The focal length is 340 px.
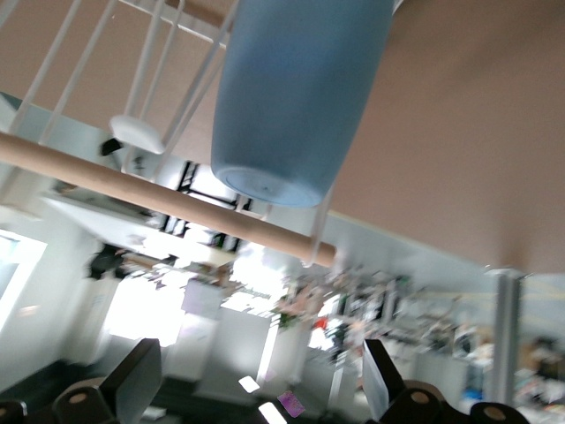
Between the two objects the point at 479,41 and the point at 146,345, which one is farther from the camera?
the point at 479,41

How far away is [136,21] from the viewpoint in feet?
0.953

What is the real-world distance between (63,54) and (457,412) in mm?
456

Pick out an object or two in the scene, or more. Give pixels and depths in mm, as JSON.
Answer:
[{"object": "cup", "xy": [301, 98], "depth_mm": 133}, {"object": "wooden rod", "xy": [159, 199], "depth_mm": 172}]

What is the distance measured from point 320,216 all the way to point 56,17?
1.034 ft

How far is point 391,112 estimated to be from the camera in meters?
0.327

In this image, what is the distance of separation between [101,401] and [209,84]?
291mm

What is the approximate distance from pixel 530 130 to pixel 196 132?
0.383 metres

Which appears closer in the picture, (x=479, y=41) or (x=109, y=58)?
(x=479, y=41)

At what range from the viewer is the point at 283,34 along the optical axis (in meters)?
0.137

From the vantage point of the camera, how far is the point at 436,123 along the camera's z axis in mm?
325

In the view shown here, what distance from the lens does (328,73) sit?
13.6 centimetres

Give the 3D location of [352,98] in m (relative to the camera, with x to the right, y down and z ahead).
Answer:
(0.028, -0.049, 0.144)

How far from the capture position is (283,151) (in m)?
0.131

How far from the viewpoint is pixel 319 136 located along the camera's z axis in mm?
135

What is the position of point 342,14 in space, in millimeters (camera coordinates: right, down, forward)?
(23, -82, 138)

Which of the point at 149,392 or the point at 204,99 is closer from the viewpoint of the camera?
the point at 149,392

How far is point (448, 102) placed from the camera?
29.5 centimetres
